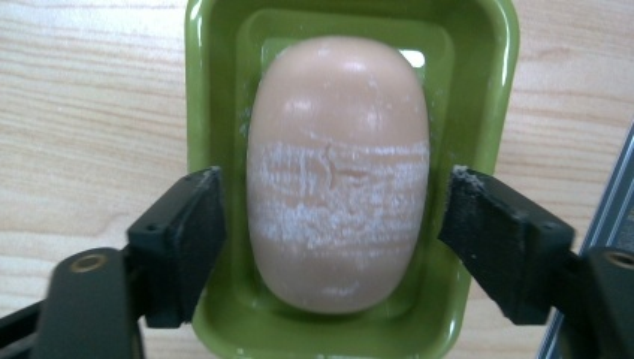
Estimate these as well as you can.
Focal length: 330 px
To bring the peach-coloured oval soap bar seen at column 337, row 175 over to the green dish seen at column 213, row 90, does the robot need to move it down or up in the image?
[a] up [b] down
[a] up
hey, in this photo is the green dish seen at column 213, row 90 on the left or right side of the peach-coloured oval soap bar seen at column 337, row 175?
[a] left [b] right
[a] left
Does the peach-coloured oval soap bar seen at column 337, row 175 measure wider than 10 centimetres?
[a] Yes [b] No
[b] No
